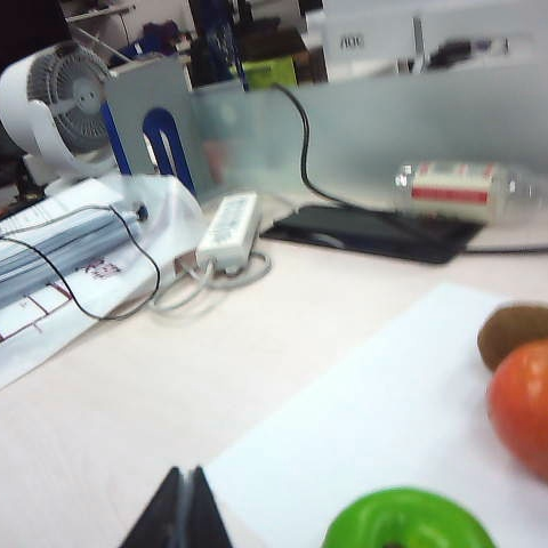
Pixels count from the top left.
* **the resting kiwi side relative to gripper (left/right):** Right
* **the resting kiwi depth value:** 34.2cm
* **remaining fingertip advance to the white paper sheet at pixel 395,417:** 20.1cm
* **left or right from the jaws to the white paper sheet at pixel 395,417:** Right
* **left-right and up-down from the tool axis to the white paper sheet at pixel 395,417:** 11.9cm to the right, then 19.8cm down
